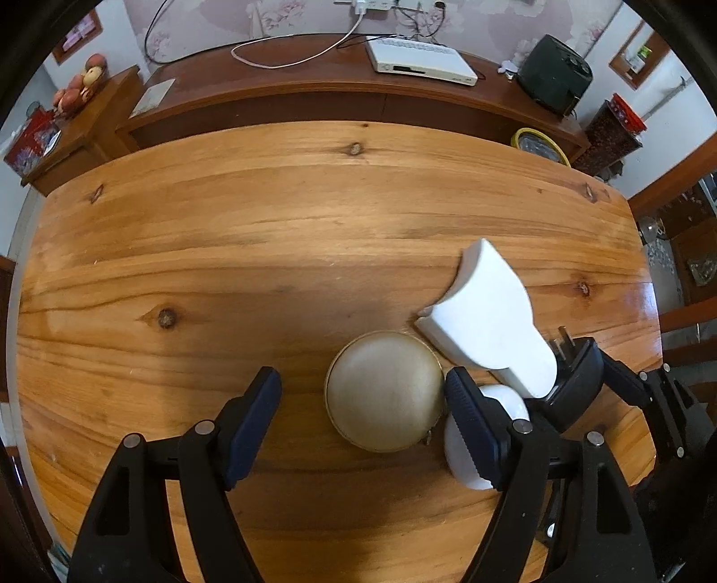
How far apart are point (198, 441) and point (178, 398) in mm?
63

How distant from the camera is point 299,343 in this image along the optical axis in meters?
0.125

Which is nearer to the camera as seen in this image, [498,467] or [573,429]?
[498,467]

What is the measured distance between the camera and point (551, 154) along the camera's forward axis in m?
0.712

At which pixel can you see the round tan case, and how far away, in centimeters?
(385, 396), 10.5 centimeters

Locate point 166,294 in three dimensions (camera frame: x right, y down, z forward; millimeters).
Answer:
(-103, -3, 121)

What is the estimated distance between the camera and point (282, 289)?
130mm

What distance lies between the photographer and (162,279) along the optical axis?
123 millimetres

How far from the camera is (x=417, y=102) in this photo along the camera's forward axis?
0.646 m

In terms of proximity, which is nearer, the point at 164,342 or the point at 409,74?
the point at 164,342

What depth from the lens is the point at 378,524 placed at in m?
0.107

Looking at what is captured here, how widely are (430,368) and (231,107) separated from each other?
854 millimetres

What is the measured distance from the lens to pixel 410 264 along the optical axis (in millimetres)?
141

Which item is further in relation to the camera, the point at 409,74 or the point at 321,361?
the point at 409,74

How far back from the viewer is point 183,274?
12.5 cm

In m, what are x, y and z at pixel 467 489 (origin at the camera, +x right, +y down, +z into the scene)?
(0.059, 0.103, 0.116)

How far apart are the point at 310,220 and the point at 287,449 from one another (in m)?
0.115

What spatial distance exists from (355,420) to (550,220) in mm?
190
